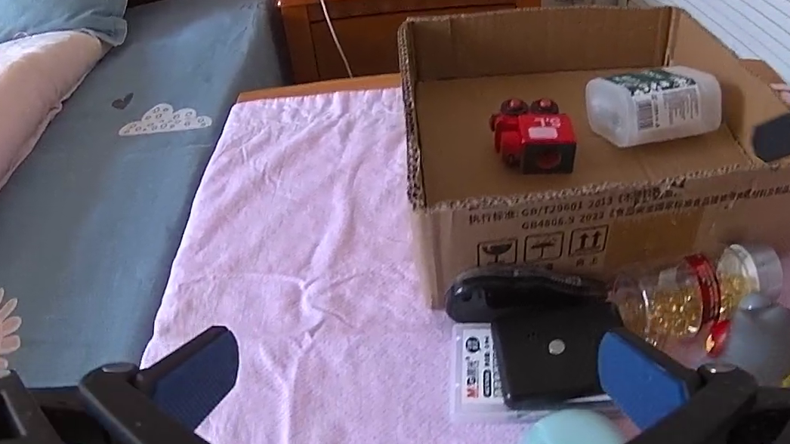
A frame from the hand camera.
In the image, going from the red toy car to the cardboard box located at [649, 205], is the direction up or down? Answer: down
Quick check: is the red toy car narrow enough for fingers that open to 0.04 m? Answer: no
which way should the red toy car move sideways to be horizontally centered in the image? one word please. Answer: left
